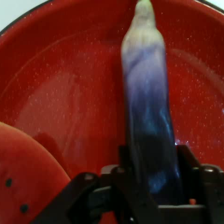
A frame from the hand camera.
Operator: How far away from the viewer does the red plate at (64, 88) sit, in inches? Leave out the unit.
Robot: 9
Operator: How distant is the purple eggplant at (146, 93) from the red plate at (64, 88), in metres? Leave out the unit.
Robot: 0.07
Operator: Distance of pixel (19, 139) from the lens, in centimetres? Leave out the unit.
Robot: 18
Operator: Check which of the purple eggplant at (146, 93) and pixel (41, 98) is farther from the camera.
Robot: pixel (41, 98)
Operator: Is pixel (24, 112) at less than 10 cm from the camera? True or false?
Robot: False
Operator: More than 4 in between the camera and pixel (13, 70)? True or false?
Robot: True
